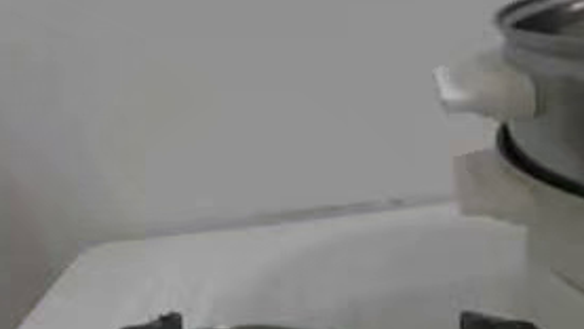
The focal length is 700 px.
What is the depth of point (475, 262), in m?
0.584
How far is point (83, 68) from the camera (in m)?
0.706
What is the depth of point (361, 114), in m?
0.694
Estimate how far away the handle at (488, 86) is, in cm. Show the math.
Actual size ~ 4.4 cm
Endpoints: (440, 95), (531, 80)
Size in the image = sqrt((531 - 440)**2 + (95 - 80)**2) = 92 px
Depth = focal length * actual size / size in the image = 700 * 4.4 / 92 = 33.5 cm
